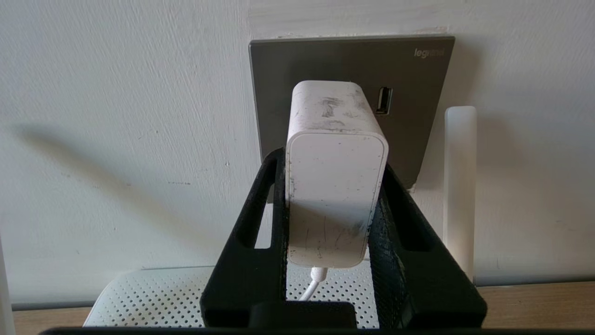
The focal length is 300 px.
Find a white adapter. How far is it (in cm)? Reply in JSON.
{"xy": [337, 145], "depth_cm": 8.9}
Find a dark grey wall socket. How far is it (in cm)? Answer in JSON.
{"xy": [395, 65], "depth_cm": 13.5}
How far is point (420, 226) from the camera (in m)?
0.087
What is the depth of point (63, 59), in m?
0.141
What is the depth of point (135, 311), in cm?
20.6
